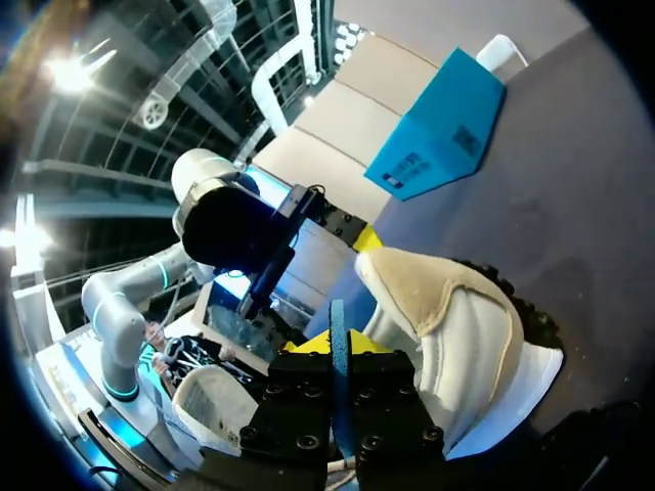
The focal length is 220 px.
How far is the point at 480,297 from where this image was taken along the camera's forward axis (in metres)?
0.07

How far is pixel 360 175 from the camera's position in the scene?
6.776 ft

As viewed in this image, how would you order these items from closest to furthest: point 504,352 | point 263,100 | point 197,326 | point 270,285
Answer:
1. point 504,352
2. point 270,285
3. point 197,326
4. point 263,100

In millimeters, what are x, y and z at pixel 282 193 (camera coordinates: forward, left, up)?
(1767, 511, 500)

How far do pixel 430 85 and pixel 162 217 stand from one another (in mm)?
5617

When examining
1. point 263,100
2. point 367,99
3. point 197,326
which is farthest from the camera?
point 263,100

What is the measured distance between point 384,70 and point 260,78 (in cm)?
304.8

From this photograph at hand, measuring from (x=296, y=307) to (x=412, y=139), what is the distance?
207.4 centimetres

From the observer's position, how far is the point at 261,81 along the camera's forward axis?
3.24 metres

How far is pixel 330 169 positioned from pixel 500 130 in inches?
73.97

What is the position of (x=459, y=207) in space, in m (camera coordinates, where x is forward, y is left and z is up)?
(0.280, -0.172, 0.066)

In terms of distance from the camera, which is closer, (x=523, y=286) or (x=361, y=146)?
(x=523, y=286)

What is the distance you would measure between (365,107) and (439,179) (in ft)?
7.28

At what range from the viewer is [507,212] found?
172mm

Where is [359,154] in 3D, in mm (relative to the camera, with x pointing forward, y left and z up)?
(2078, -182, 1005)

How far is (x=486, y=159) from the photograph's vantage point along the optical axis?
0.26 meters

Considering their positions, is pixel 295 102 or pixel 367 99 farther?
pixel 295 102

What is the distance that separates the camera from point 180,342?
1059mm

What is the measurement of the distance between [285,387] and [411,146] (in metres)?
0.37

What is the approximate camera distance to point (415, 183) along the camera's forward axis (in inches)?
17.72

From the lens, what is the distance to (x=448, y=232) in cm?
27.2

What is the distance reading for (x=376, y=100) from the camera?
6.620 feet

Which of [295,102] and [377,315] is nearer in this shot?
[377,315]
